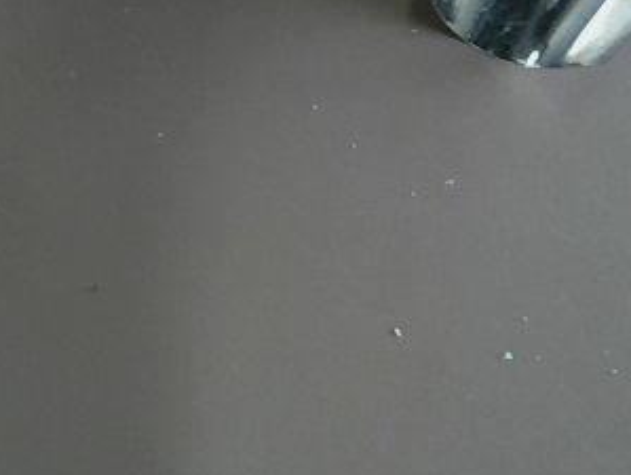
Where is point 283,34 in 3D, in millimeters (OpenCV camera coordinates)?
(-11, -69, 329)

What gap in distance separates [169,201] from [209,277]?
0.098 feet

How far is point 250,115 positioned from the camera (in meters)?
0.33

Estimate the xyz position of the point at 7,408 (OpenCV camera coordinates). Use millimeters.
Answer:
(-107, 59, 344)

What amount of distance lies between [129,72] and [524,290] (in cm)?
15.6

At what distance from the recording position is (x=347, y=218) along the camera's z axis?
0.34 meters

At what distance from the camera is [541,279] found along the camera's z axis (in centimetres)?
34.5

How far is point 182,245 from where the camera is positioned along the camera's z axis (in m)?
0.34

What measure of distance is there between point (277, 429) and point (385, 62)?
5.25 inches

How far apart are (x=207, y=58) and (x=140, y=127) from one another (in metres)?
0.03

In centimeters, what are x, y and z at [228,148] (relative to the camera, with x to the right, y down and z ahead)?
(-3.0, -3.1, 33.4)

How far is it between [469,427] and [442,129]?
0.345 feet

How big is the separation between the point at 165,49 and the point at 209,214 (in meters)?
0.06

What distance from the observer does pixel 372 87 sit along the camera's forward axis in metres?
0.33

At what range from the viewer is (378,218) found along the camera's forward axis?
0.34m

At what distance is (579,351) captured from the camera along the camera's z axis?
1.147ft

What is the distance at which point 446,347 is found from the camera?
347mm

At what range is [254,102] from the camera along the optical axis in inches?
13.08
